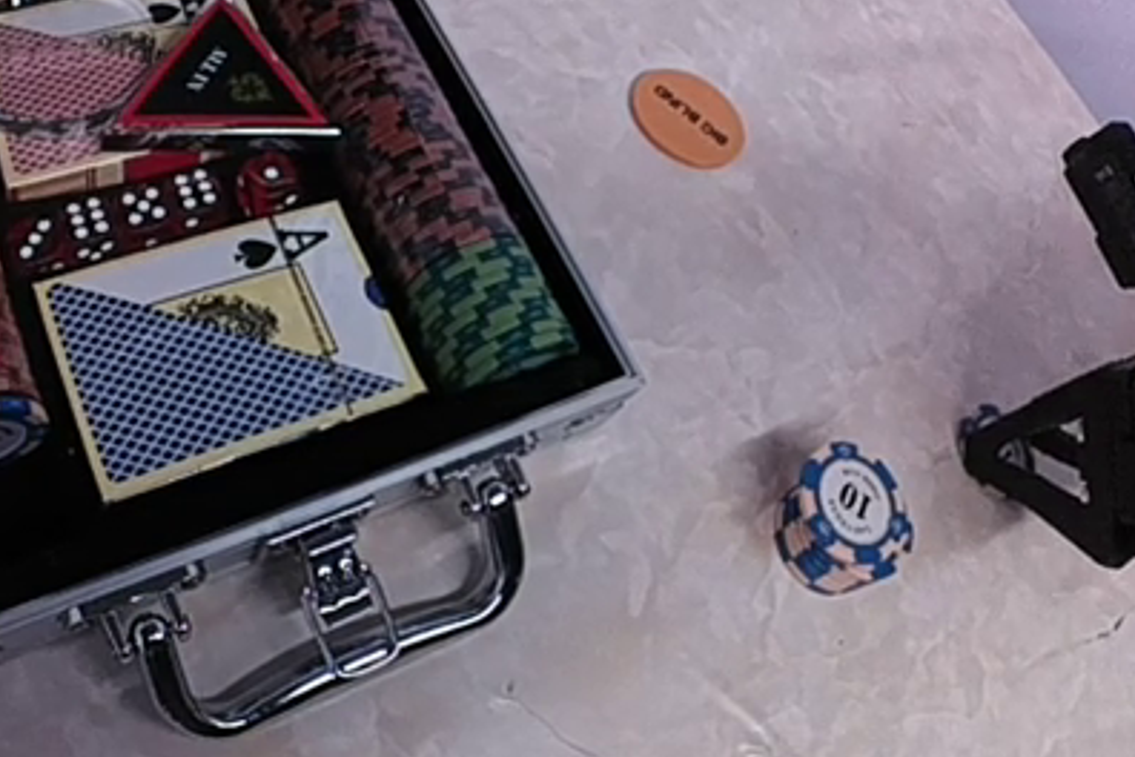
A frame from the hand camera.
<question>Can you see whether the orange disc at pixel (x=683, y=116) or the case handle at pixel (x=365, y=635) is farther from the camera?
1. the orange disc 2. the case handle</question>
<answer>1</answer>
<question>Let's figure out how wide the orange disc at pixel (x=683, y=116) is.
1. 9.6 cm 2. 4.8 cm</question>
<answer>2</answer>
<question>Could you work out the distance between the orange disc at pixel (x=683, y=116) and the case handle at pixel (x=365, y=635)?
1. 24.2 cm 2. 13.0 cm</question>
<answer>1</answer>
